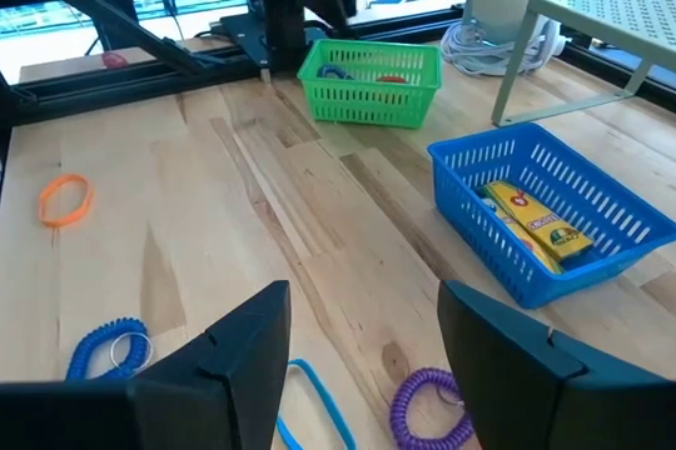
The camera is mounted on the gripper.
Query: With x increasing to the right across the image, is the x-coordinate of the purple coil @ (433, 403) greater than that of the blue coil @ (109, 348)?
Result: Yes
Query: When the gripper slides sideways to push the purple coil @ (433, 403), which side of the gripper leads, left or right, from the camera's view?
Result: Right
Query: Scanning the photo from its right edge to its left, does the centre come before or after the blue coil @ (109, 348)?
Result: Before
